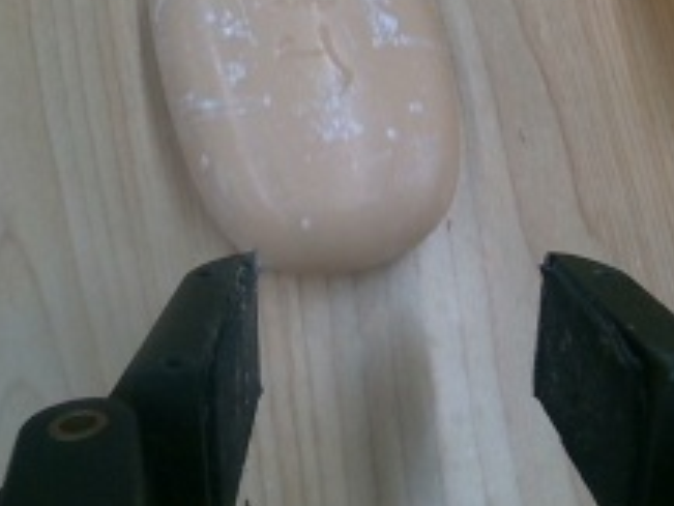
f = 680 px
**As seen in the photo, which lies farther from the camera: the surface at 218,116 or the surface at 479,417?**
surface at 479,417

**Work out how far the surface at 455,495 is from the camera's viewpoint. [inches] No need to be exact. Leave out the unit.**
6

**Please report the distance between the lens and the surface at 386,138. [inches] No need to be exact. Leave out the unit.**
5

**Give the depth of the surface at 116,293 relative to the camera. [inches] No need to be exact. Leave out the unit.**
6

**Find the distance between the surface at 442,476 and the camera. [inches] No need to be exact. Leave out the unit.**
6

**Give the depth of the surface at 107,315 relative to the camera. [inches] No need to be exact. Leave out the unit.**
6

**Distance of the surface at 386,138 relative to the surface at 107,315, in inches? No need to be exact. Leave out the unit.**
3

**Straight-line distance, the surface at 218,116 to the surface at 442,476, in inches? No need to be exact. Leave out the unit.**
3

